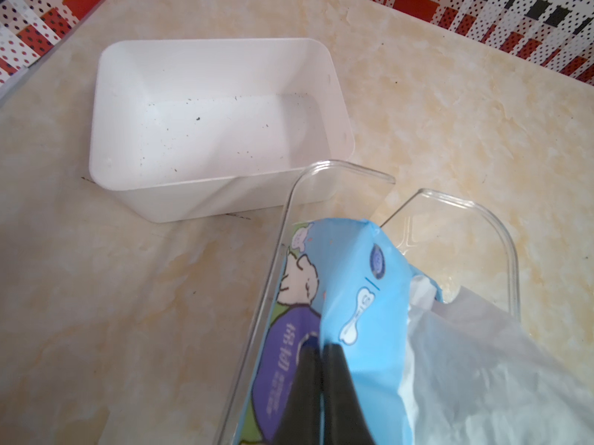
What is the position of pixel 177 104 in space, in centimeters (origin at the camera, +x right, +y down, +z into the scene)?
(-11.7, -11.0, 26.0)

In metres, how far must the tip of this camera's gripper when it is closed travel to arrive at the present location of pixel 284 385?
0.016

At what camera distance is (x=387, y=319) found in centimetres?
11.4

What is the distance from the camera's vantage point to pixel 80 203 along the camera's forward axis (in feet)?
0.741

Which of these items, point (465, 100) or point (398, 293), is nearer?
point (398, 293)

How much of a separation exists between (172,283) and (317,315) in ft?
0.498

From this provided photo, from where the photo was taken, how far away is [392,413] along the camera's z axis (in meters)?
0.096

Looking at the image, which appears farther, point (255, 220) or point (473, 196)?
point (473, 196)

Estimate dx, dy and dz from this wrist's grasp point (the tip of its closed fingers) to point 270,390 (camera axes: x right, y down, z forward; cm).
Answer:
(-1.9, 1.3, 0.5)

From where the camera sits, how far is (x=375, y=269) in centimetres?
11.4

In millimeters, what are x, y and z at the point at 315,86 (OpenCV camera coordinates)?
(21, -137, 267)

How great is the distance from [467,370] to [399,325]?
3.4 centimetres

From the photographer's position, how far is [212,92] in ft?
0.853

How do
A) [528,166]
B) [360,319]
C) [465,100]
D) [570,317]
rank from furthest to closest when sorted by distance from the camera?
[465,100], [528,166], [570,317], [360,319]

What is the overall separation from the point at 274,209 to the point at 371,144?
0.416 feet

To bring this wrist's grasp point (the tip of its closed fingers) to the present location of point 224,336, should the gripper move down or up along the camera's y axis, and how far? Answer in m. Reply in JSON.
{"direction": "down", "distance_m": 0.032}

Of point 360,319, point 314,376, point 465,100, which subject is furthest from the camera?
point 465,100

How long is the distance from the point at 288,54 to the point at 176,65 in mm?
99

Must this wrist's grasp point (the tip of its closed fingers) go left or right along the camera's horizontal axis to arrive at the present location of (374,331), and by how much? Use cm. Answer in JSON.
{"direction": "right", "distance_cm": 2.6}

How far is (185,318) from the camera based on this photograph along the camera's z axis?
0.201 metres

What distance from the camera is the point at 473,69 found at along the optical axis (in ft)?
1.038

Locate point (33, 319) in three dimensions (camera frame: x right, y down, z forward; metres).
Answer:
(-0.186, 0.064, 0.196)

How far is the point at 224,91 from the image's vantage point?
262mm

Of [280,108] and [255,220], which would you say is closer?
[255,220]

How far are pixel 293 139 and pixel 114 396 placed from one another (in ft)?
0.783

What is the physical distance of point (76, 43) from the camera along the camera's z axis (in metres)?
0.282

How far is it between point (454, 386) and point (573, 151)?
1.188 ft
